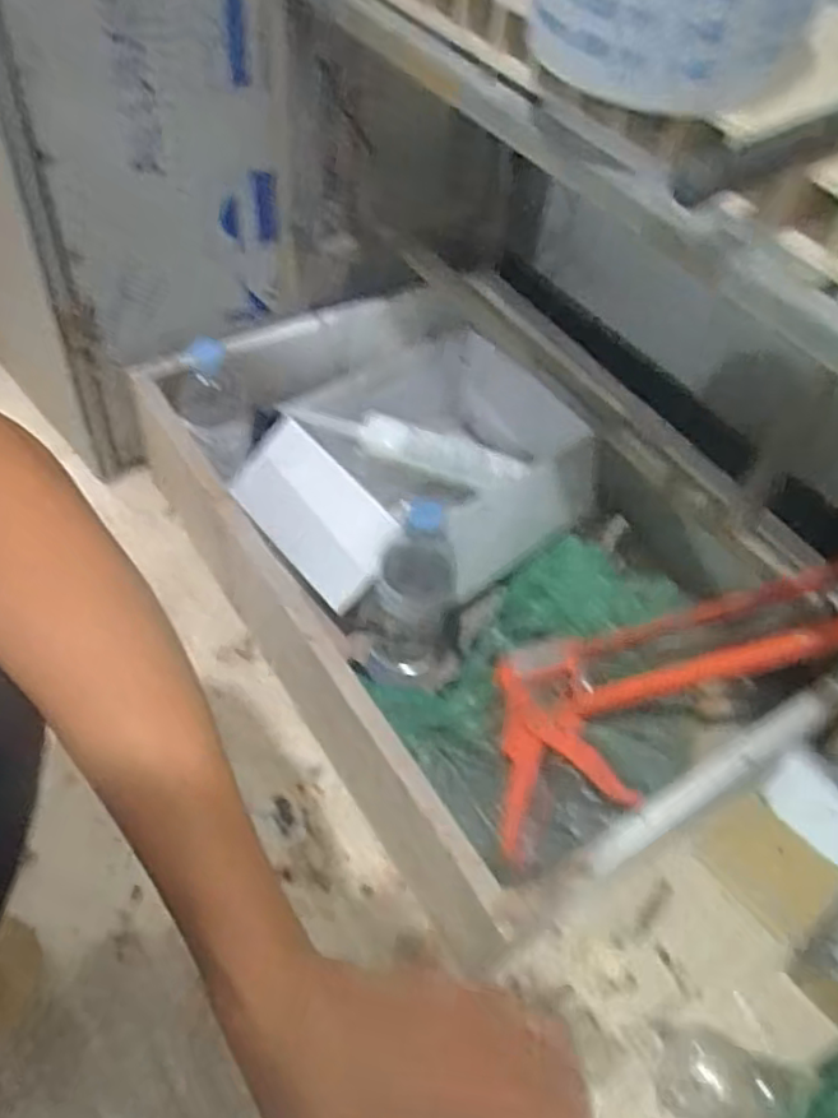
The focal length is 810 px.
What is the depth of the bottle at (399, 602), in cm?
71.1
